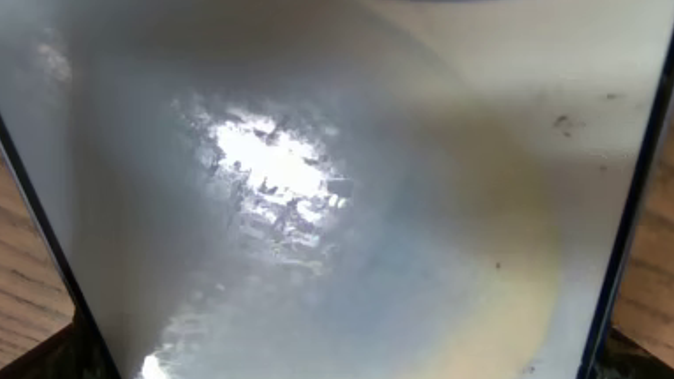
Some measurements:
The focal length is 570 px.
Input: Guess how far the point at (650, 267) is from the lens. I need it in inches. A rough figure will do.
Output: 3 inches
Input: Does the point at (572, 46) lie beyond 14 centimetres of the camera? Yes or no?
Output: no
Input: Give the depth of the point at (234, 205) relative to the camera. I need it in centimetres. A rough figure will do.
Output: 7 centimetres
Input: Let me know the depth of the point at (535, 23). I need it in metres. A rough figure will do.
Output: 0.06 metres
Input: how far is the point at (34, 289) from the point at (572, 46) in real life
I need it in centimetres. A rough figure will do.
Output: 9 centimetres
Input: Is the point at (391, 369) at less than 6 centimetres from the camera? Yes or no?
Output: no
